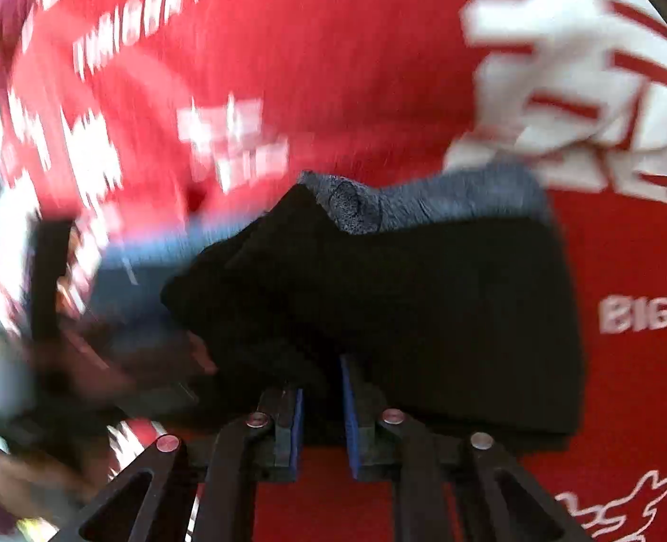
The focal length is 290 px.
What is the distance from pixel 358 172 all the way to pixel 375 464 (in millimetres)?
264

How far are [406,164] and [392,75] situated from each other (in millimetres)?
90

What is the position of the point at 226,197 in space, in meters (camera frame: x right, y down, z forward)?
(-0.151, -0.107, 0.387)

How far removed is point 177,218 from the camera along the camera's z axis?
403 millimetres

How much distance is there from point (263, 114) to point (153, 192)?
0.289 m

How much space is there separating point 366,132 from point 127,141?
1.281 ft

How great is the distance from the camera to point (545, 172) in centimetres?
21.5

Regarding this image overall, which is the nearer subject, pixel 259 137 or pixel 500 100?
pixel 500 100

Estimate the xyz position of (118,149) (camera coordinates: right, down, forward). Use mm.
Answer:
(-370, -219, 372)

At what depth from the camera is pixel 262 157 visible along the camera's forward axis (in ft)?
1.227

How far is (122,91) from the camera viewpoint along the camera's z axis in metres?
0.290

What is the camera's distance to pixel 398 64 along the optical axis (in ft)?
0.669

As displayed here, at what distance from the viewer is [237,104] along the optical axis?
0.925 ft

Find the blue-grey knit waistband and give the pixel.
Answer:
(453,199)

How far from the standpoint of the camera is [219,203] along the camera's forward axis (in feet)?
1.281

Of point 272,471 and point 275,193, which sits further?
point 275,193

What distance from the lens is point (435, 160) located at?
0.261 meters

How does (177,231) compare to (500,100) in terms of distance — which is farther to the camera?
(177,231)
